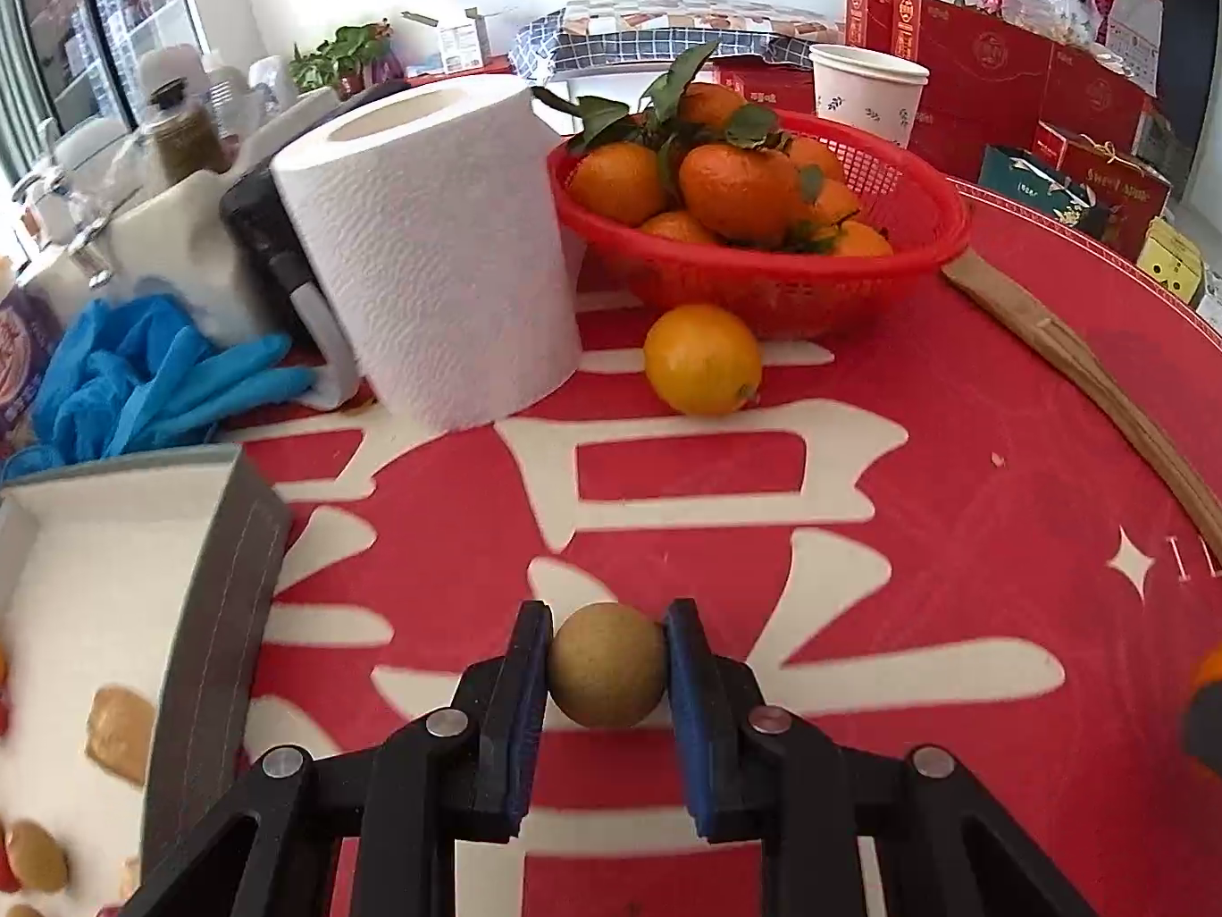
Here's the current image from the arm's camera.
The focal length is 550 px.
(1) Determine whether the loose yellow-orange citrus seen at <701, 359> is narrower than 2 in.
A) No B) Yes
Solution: B) Yes
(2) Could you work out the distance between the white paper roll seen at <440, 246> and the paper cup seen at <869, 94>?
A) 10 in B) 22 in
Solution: A) 10 in
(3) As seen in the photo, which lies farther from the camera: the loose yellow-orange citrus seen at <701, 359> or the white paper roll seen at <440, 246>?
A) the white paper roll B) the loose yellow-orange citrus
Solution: B) the loose yellow-orange citrus
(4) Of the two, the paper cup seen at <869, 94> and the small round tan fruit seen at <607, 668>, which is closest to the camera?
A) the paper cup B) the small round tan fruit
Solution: B) the small round tan fruit
